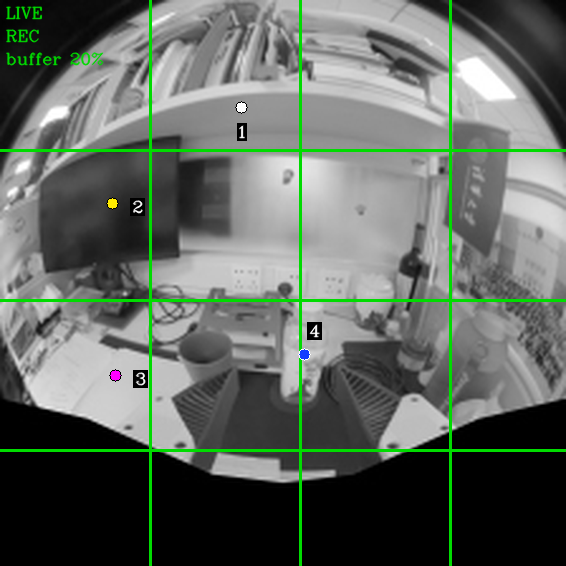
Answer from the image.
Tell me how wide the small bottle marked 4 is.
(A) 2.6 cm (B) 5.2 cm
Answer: B
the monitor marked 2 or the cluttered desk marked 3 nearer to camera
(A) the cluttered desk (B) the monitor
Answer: A
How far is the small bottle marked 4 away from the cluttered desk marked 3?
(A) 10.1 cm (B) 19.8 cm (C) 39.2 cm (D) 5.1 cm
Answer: C
